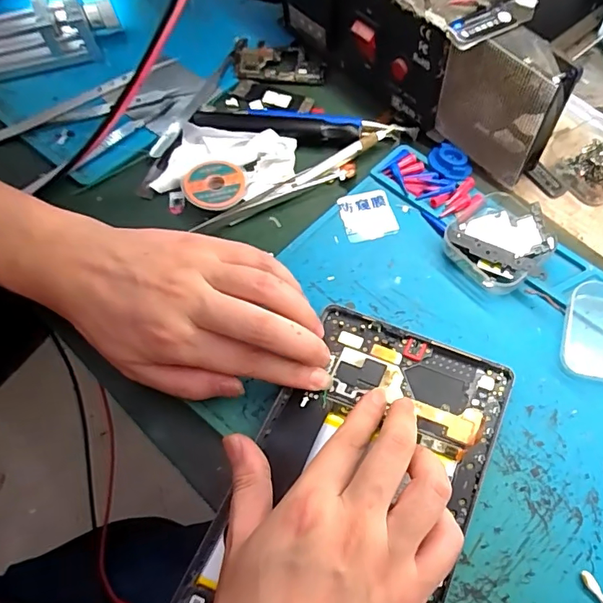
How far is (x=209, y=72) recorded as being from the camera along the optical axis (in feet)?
1.469

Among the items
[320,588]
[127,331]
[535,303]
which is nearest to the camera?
[320,588]

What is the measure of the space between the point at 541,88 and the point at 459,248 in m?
0.104

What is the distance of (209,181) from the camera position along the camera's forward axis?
1.214 feet

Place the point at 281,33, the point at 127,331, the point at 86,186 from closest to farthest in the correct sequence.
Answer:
the point at 127,331 → the point at 86,186 → the point at 281,33

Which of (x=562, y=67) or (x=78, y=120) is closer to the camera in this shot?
(x=562, y=67)

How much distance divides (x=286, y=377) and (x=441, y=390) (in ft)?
0.309

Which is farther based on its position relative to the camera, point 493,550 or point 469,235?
point 469,235

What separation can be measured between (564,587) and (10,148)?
0.485m

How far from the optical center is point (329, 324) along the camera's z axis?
0.997ft

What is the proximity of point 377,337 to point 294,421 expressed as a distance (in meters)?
0.075

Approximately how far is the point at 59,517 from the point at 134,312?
3.099 feet

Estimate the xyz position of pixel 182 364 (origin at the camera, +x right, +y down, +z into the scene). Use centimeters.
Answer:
(-6.1, 3.8, 26.7)

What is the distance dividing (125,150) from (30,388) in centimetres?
97.1

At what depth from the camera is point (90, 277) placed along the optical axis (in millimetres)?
279

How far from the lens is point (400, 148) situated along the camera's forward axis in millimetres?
373

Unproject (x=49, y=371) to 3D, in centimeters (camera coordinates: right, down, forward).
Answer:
(-56.7, 18.2, 119.7)

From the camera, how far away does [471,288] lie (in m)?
0.307

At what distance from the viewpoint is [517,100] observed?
300 mm

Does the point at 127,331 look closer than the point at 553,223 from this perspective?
Yes

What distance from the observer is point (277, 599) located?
0.179 m

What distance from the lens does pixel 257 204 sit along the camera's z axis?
0.361 meters

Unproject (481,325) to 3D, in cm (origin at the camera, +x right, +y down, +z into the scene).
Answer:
(12.1, 1.7, 29.4)
